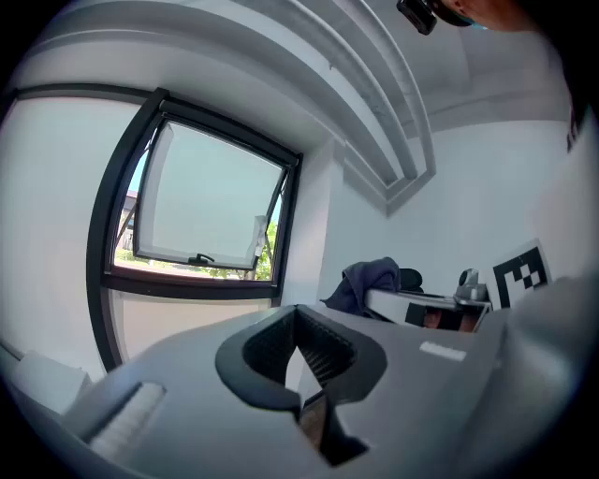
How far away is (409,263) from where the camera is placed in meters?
1.10

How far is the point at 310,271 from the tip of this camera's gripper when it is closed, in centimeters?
55.9

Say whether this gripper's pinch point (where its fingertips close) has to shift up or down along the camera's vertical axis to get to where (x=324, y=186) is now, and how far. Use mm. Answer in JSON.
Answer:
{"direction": "up", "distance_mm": 318}

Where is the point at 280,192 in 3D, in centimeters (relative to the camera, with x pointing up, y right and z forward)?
(32.3, -12.7, 94.5)

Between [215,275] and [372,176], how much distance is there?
4.927ft

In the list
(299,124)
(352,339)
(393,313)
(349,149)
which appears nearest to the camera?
(352,339)

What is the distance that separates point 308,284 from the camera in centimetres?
65.1

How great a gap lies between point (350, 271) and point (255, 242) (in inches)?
34.99

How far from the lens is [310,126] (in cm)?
64.7

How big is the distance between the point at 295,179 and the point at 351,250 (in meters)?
0.61

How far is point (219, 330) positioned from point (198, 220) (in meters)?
0.89

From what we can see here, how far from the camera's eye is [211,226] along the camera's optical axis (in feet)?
2.63

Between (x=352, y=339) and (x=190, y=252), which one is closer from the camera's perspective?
(x=352, y=339)

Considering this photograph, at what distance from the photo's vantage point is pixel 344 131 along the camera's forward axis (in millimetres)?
840

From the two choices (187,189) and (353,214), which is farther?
(353,214)

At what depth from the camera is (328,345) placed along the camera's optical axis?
71 mm

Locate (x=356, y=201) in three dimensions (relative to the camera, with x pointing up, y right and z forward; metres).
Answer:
(0.269, 0.414, 0.960)

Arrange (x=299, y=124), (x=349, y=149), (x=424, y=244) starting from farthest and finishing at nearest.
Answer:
(x=424, y=244)
(x=349, y=149)
(x=299, y=124)

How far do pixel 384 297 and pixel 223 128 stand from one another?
89.0 cm

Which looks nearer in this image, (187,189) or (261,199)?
(187,189)

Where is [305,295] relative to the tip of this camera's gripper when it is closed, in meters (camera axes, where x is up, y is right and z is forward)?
(-0.219, 0.025, 0.543)

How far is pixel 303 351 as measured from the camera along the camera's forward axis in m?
0.09

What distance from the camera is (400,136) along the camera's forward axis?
0.75 m

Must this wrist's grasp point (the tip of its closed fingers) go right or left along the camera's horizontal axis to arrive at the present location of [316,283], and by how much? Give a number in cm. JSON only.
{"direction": "right", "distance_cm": 7.3}

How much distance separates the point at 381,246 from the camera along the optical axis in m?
1.29

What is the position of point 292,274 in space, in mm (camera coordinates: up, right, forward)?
(-195, -34, 754)

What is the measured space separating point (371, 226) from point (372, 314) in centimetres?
113.1
